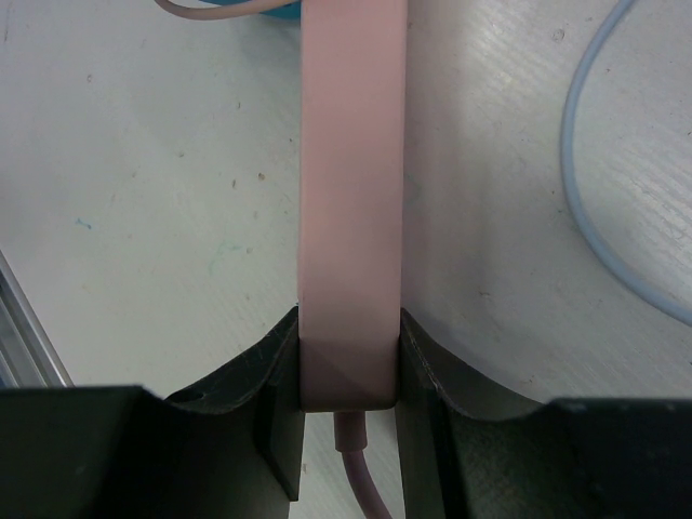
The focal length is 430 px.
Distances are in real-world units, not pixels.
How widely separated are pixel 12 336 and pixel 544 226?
333mm

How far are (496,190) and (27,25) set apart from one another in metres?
0.30

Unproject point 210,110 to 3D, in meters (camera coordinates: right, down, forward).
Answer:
(-0.065, -0.070, 0.189)

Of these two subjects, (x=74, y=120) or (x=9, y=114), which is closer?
(x=74, y=120)

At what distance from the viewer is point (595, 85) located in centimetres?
12.0

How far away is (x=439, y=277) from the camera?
14.4 cm

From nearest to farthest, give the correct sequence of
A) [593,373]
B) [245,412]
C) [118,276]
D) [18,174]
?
[245,412]
[593,373]
[118,276]
[18,174]

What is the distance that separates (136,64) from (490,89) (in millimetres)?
177

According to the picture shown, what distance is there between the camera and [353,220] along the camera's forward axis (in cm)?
11.0

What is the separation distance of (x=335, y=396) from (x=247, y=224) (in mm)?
96

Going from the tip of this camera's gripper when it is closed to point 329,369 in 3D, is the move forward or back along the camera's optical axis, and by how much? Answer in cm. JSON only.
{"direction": "back", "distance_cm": 3.7}

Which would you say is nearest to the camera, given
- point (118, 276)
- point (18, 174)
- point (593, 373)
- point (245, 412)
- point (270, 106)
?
point (245, 412)

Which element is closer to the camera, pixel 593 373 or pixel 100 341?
pixel 593 373

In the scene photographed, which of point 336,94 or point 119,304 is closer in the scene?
point 336,94

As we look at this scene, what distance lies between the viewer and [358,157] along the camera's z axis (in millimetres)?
109

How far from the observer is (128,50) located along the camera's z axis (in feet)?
0.70

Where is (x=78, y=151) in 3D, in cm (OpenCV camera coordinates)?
(-15.7, -6.5, 23.9)

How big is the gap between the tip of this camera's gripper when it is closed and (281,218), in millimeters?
53

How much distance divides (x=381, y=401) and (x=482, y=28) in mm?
118

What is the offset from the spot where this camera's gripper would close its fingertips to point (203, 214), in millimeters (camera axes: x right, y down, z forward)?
(-68, -42, 46)

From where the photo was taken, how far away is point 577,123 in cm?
12.2

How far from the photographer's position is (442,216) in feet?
0.47

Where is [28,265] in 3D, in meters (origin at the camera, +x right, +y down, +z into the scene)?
(-0.212, -0.001, 0.273)

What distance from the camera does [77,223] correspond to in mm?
244

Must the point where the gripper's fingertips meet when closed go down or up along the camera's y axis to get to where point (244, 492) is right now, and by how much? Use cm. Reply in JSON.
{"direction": "down", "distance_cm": 1.9}

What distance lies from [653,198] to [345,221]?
0.08 metres

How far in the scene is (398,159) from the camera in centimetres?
10.9
